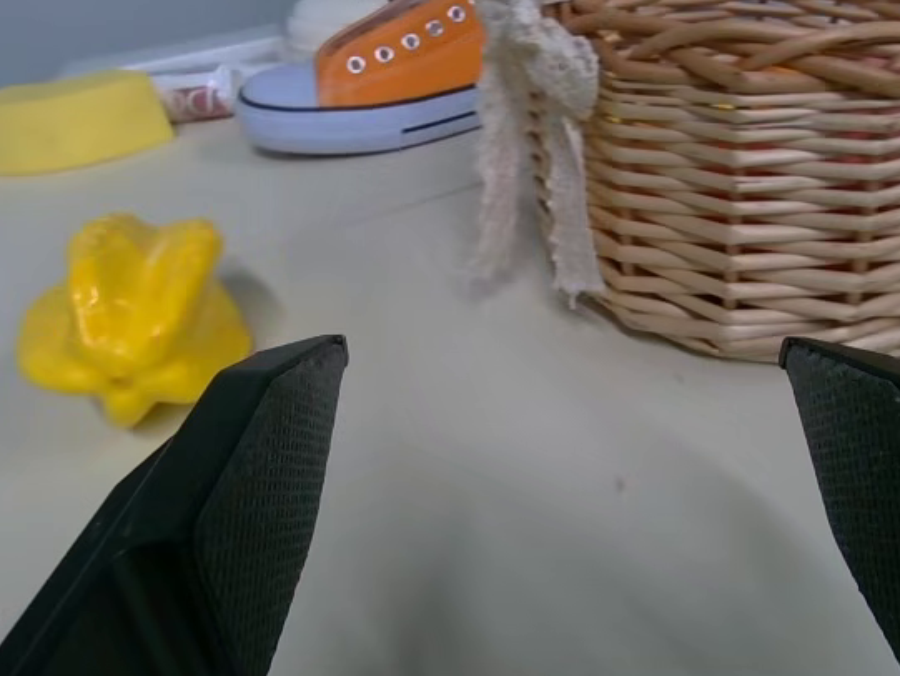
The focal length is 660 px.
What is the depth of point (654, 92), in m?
0.176
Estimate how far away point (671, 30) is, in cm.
16.7
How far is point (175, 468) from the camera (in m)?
0.064
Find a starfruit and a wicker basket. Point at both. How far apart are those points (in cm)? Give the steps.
Starfruit: pixel (137, 330), depth ≈ 19.7 cm
Wicker basket: pixel (810, 135), depth ≈ 16.4 cm
Difference in the image plane ≈ 19.5 cm
Depth difference = 19.7 − 16.4 = 3.3 cm
Straight-line distance = √(difference in the image plane² + depth difference²) = √(19.5² + 3.3²) = 19.8 cm
